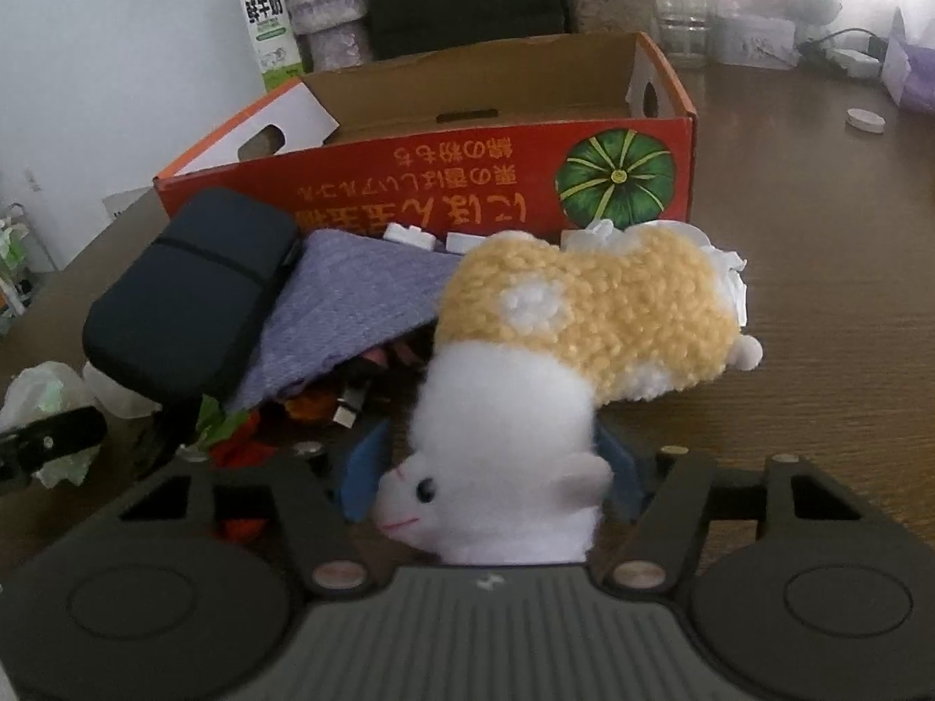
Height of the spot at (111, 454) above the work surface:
0 mm
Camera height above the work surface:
158 mm
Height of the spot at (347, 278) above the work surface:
34 mm
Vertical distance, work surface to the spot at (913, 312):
0 mm
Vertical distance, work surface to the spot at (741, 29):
47 mm
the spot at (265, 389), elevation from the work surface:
25 mm
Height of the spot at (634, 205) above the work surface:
28 mm
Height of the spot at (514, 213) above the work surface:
25 mm
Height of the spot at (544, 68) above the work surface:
44 mm
